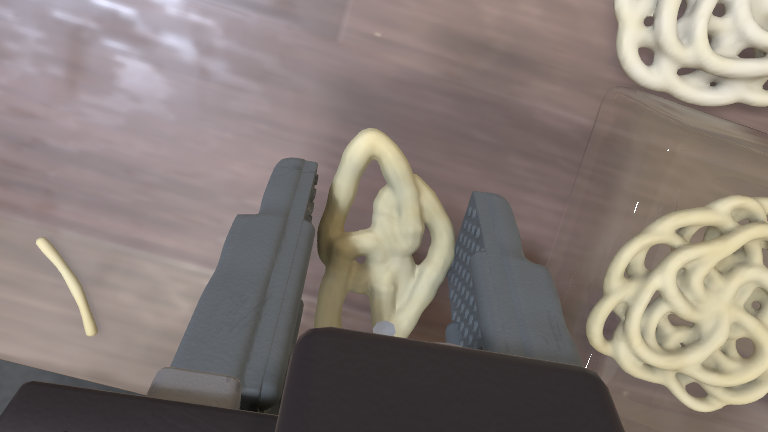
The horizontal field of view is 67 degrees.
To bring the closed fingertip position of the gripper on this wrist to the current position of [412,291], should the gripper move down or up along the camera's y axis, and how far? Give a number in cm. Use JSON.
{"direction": "down", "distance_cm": 1.9}

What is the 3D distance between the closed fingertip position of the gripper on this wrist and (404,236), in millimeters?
9

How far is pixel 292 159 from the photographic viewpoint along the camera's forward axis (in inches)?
5.74

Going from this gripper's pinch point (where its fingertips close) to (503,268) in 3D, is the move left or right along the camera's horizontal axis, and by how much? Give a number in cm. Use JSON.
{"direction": "right", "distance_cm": 2.5}

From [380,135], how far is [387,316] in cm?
4.8

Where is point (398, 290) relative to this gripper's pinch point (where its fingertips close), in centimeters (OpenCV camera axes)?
(0.3, 1.9, -0.2)

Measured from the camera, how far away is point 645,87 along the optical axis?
22.2cm

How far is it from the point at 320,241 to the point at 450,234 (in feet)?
0.116

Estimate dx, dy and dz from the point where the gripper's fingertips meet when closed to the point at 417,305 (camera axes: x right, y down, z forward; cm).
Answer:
(0.8, 2.3, -0.3)

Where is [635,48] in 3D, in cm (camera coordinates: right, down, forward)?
(9.4, -6.2, 21.6)

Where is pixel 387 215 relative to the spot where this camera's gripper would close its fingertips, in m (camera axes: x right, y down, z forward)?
(0.000, -0.001, -0.005)

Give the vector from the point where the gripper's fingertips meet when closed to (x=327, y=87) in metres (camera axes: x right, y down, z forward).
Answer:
(-0.022, -0.050, 0.062)

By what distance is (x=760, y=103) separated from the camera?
0.222m

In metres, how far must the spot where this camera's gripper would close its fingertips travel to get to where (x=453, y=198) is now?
0.074

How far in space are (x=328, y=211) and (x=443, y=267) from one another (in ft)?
0.113

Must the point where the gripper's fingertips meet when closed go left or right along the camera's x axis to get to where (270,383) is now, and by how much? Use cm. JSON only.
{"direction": "left", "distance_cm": 1.8}

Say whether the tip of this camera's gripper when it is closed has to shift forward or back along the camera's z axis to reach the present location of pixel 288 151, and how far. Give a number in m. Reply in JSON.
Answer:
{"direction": "forward", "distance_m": 0.064}

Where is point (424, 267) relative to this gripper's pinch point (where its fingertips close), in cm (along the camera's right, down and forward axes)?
(1.0, 1.3, -0.2)

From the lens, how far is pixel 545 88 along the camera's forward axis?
225 mm

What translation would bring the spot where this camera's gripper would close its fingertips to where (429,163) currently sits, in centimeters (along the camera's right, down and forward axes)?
(1.7, -2.1, 6.7)
